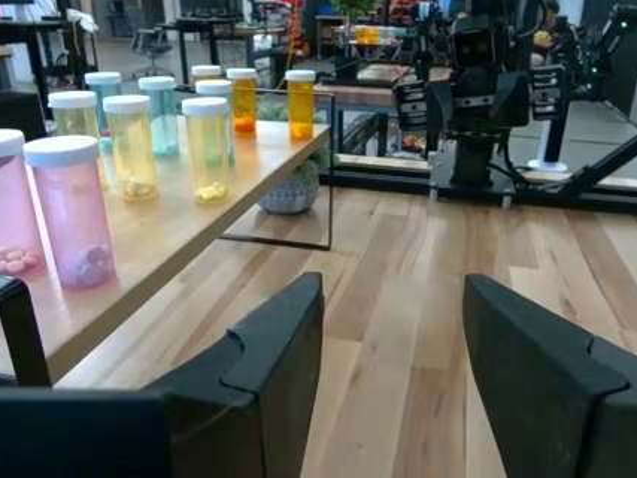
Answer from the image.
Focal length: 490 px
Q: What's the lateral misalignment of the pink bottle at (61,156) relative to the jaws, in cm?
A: left by 12.5 centimeters
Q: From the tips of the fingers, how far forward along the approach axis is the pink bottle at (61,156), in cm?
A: 8.5 centimeters
